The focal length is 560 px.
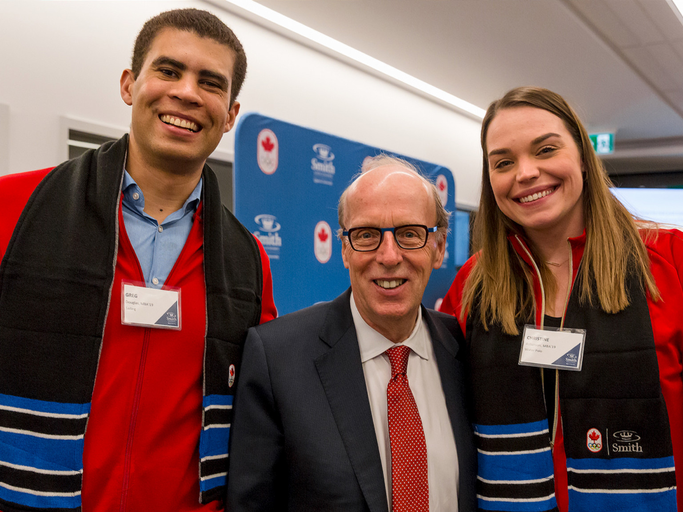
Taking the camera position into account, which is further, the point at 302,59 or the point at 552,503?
the point at 302,59

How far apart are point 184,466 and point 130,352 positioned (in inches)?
12.9

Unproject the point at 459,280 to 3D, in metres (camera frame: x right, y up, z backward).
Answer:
(0.45, -0.09, -2.14)

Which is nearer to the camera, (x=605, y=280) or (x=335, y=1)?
(x=605, y=280)

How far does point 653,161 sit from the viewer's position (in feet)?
31.2

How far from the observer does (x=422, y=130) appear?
24.0 ft

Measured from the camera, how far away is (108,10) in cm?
402

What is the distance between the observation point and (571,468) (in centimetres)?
155

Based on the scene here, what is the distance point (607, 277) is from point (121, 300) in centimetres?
133

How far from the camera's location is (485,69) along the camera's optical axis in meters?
6.04

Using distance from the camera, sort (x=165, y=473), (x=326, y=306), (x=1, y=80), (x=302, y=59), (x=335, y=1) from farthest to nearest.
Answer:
(x=302, y=59), (x=335, y=1), (x=1, y=80), (x=326, y=306), (x=165, y=473)

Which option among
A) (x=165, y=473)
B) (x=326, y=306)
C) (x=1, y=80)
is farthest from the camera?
(x=1, y=80)

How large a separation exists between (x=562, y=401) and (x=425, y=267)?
531 mm

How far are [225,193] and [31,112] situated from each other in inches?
65.8

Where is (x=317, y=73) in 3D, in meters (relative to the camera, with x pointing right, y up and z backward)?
(-0.25, 1.85, -5.68)

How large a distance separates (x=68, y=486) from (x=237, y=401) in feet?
1.41

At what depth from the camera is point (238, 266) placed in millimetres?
1670

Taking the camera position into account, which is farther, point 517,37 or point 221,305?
point 517,37

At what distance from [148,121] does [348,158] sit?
2.17m

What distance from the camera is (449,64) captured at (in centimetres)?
599

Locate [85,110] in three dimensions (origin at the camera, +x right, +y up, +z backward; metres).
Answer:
(-1.76, 1.00, -3.86)

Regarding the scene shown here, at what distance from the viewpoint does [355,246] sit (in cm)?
162

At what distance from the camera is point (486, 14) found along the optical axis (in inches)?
183
